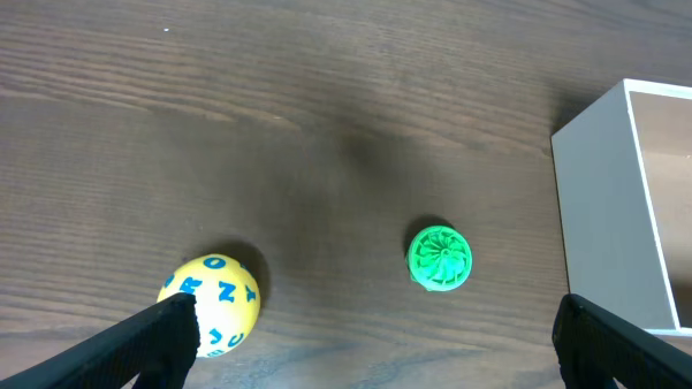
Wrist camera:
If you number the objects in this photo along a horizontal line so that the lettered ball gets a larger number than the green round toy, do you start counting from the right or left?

right

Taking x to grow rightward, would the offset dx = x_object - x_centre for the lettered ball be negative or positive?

negative

